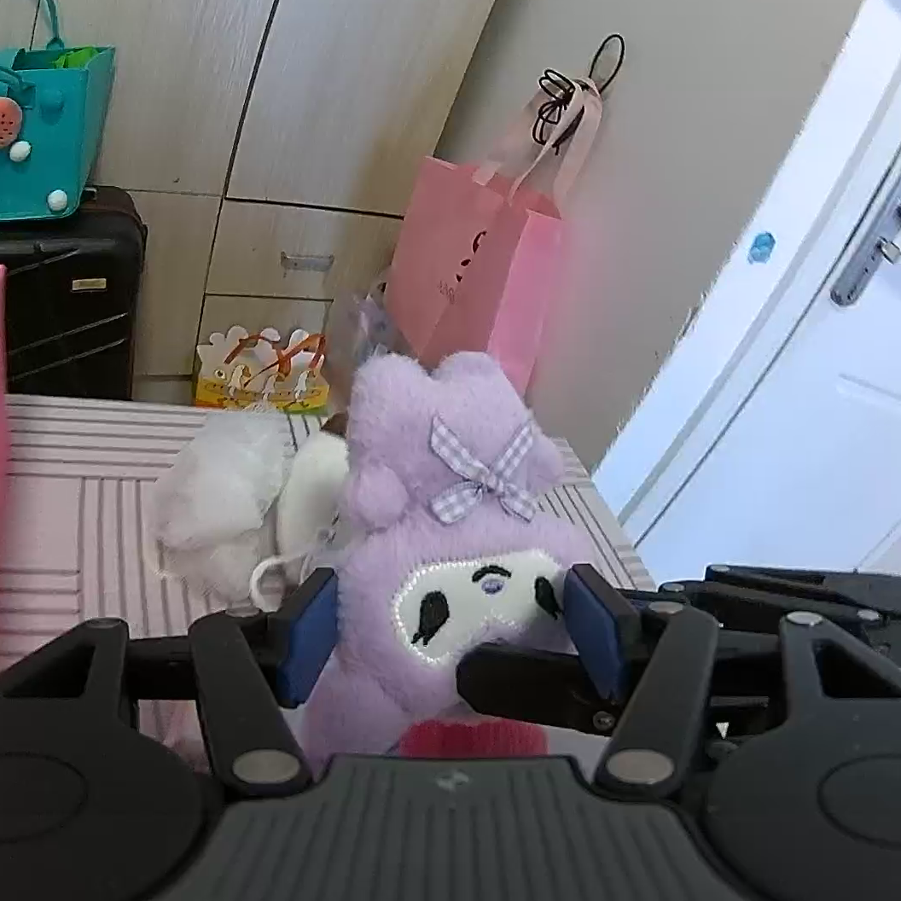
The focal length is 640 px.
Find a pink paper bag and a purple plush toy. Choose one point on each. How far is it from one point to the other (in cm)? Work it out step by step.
Pink paper bag: at (475, 263), depth ≈ 80.2 cm
Purple plush toy: at (451, 560), depth ≈ 14.7 cm
Offset across the image ≈ 25.2 cm
Depth offset = 80.2 - 14.7 = 65.5 cm
Distance = sqrt(offset across the image^2 + depth offset^2) = sqrt(25.2^2 + 65.5^2) = 70.2 cm
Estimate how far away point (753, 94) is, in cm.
50.9
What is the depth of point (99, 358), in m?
0.80
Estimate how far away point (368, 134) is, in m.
0.98
